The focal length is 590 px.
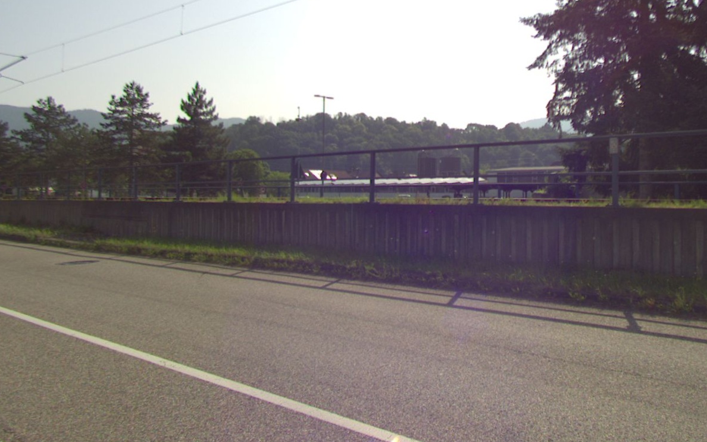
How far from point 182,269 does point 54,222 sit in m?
11.9

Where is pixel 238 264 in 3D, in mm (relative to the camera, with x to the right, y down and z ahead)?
(-2166, 797, 11929)

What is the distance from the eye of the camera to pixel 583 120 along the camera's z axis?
2252 cm

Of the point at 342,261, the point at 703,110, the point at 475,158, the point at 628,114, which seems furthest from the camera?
the point at 628,114

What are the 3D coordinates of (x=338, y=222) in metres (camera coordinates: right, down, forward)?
(-0.25, 0.03, 11.61)

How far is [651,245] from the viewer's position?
7.45m

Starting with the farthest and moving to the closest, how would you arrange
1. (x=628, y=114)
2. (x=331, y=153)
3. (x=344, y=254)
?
(x=628, y=114)
(x=331, y=153)
(x=344, y=254)

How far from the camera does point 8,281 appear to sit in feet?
36.2

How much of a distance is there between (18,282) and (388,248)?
6180 mm

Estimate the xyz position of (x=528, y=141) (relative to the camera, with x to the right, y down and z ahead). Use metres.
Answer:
(2.70, -1.18, 8.83)

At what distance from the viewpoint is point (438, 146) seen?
10067mm

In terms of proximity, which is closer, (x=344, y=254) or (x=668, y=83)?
(x=344, y=254)

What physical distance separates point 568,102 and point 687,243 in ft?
63.4

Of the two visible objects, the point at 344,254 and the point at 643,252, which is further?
the point at 344,254

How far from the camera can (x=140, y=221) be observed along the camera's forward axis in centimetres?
1743

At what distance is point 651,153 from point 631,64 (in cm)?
349

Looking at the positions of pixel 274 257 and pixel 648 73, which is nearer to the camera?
pixel 274 257

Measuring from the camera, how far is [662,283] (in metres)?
6.97

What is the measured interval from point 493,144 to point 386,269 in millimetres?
2593

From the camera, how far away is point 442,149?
33.2ft

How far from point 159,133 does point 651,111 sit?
50.9 meters

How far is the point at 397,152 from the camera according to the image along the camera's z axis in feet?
35.4

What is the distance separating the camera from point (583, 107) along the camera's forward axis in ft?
73.5
